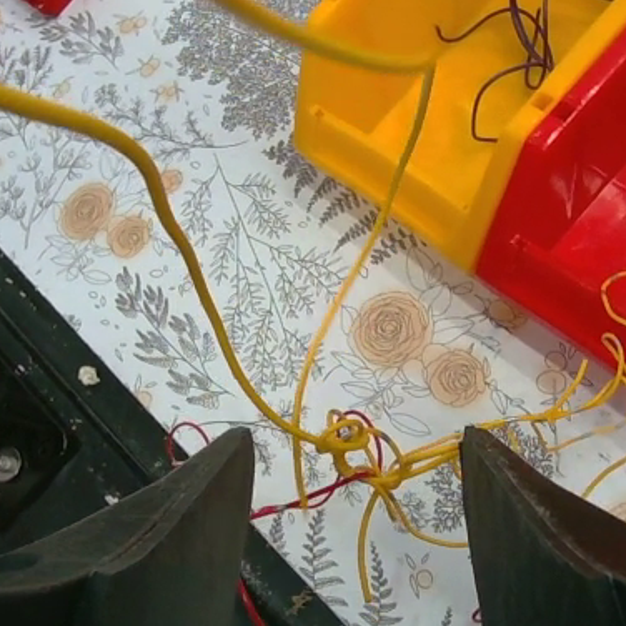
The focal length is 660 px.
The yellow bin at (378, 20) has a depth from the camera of 31 cm.
